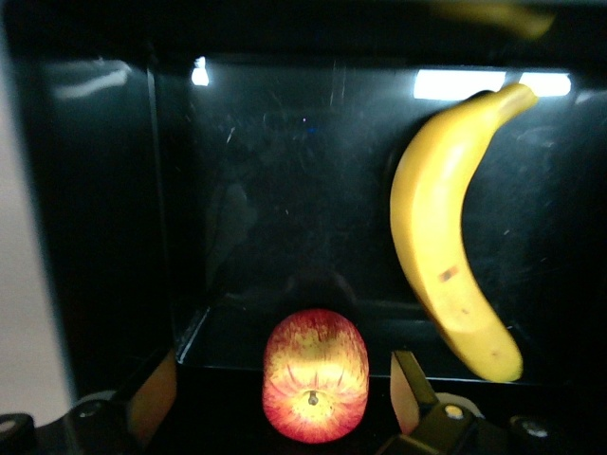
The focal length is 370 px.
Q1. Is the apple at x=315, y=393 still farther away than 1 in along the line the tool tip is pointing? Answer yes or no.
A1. Yes.

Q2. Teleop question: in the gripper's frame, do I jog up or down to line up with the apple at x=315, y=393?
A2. Down.

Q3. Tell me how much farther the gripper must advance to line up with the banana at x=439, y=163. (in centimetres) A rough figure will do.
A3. About 3 cm.

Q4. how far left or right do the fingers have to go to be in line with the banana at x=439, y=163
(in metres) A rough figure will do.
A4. Right by 0.08 m.

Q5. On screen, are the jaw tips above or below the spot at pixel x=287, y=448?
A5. Above.

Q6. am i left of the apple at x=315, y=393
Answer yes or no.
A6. Yes.

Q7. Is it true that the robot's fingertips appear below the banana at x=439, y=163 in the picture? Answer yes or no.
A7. Yes.

